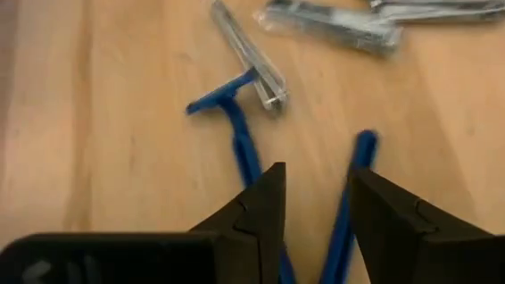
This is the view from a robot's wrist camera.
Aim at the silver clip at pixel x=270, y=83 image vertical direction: up
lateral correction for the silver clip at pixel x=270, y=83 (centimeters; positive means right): -2
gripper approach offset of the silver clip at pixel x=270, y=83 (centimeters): 6
